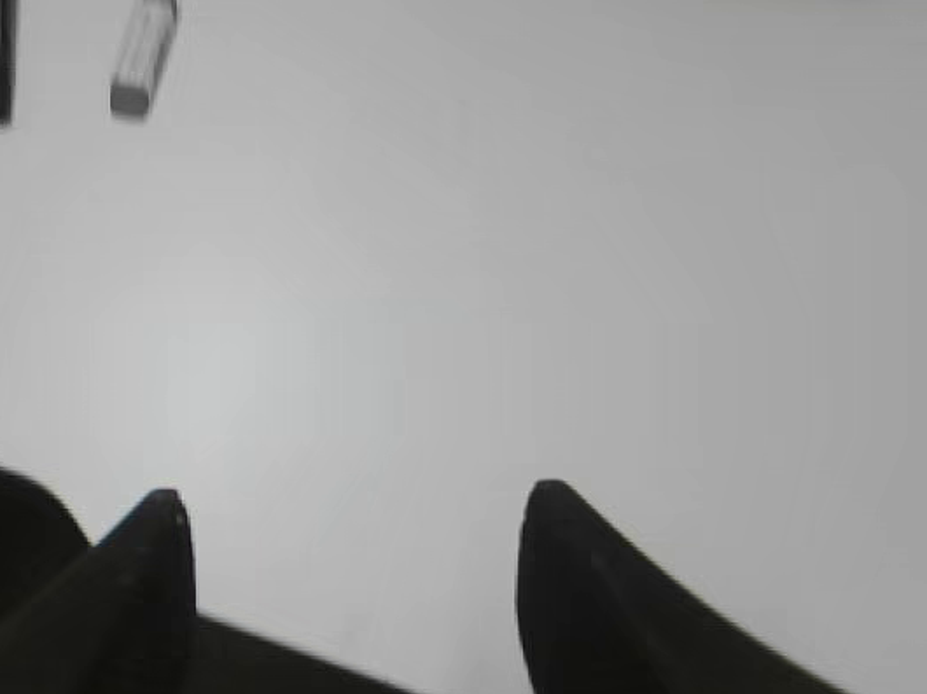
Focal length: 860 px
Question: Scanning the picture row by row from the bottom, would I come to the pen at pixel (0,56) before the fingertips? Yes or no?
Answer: no

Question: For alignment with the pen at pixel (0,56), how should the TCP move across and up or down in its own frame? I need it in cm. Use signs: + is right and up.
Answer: [-14.9, 4.4]

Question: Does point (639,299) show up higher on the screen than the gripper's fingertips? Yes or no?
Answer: yes

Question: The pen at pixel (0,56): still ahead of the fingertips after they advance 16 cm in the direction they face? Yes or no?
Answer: yes

